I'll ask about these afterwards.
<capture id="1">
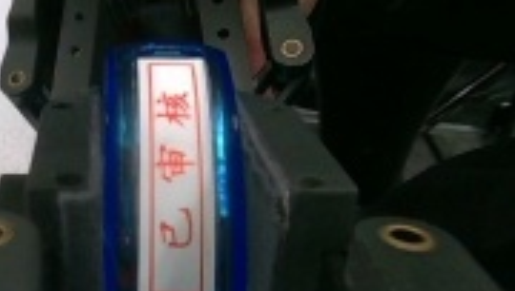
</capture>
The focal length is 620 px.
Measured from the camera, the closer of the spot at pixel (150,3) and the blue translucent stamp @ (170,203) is the blue translucent stamp @ (170,203).
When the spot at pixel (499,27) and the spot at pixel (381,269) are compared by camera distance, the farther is the spot at pixel (499,27).
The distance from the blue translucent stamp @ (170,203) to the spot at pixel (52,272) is 3 centimeters.
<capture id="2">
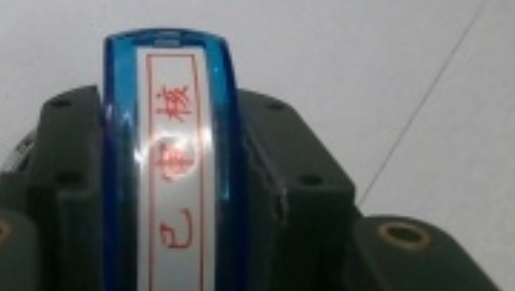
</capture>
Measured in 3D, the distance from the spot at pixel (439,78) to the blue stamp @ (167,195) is 12 centimeters.
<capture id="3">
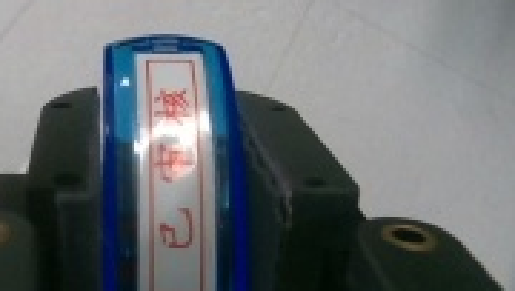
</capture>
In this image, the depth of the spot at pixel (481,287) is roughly 8 centimeters.
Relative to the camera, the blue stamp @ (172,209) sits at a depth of 10 centimeters.
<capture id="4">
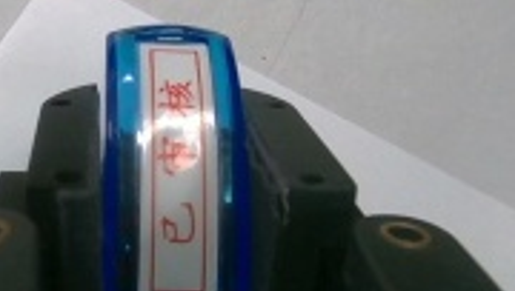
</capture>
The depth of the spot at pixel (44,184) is 8 centimeters.
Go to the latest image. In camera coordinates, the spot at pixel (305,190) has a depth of 9 centimeters.
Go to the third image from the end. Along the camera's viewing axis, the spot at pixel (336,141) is 17 centimeters out.
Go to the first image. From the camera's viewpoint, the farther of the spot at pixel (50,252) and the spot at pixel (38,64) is the spot at pixel (38,64).
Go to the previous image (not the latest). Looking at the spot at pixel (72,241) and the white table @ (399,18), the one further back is the white table @ (399,18).
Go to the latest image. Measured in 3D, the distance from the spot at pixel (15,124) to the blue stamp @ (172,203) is 6 centimeters.
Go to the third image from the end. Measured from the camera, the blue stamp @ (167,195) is 10 centimeters away.
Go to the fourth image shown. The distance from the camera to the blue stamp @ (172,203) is 10 centimeters.
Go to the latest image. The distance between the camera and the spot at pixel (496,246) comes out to 16 centimeters.
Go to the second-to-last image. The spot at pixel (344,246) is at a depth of 9 centimeters.
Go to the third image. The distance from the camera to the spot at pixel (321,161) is 10 centimeters.
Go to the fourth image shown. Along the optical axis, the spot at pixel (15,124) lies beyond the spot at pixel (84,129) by 3 centimeters.
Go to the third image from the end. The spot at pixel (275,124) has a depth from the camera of 11 centimeters.
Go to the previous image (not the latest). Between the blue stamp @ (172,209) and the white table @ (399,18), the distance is 21 centimeters.
